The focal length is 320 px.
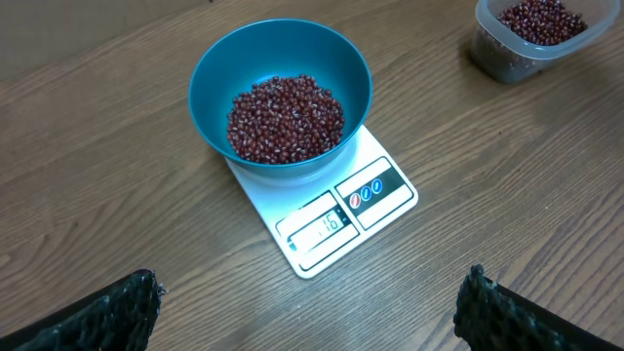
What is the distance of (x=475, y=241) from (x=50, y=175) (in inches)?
19.25

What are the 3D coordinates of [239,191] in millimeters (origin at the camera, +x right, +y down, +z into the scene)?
(-83, 17, 358)

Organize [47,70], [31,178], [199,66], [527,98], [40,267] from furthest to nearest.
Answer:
[47,70] > [527,98] > [31,178] > [40,267] > [199,66]

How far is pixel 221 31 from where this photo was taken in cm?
46.4

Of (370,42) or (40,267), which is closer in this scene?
(40,267)

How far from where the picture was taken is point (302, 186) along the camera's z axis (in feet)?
1.095

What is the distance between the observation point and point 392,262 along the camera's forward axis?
0.324m

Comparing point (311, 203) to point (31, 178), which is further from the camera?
point (31, 178)

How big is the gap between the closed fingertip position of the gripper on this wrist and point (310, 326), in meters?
0.232

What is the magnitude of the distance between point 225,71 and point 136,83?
17.7 centimetres

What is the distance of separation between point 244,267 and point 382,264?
0.464ft

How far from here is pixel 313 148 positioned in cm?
32.3

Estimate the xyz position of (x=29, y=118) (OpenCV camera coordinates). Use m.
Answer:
(-0.366, -0.075, 0.405)

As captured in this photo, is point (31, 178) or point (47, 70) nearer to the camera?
point (31, 178)

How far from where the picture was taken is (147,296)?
91 mm

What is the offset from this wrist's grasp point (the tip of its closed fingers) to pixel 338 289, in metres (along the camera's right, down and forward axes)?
(0.027, 0.078, 0.219)

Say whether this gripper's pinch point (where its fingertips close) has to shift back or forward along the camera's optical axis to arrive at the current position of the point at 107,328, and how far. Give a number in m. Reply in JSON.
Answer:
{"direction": "back", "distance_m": 0.021}

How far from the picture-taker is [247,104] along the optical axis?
0.348 meters

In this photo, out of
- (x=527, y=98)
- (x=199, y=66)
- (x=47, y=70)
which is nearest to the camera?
(x=199, y=66)

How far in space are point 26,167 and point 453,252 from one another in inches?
19.69

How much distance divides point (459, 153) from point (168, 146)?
35.1cm

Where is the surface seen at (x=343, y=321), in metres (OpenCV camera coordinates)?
(0.029, 0.139, 0.302)

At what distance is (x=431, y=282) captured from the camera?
1.035ft

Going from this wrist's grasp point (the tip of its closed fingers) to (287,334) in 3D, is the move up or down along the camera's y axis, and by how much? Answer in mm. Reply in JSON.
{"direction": "down", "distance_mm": 116}

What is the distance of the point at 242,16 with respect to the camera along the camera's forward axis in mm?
477

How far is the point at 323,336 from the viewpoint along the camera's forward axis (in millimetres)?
297

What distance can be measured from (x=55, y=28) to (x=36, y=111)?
152 mm
